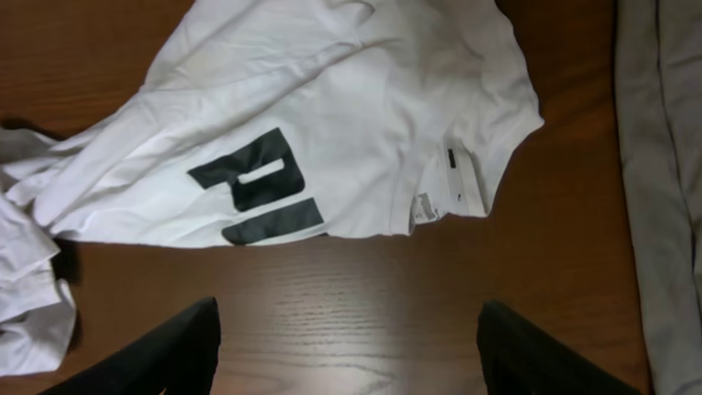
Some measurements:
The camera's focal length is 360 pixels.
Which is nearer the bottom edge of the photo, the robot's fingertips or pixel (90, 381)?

Pixel (90, 381).

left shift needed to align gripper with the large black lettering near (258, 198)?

Yes.

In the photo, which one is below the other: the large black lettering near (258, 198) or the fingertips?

The fingertips.

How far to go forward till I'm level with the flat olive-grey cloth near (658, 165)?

16.2 cm.

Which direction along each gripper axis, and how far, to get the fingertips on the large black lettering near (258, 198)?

Left 7.0 cm, then down 4.3 cm, then forward 17.5 cm.

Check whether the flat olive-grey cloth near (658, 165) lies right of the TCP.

Yes.

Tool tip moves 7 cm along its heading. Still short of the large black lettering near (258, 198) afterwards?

Yes.

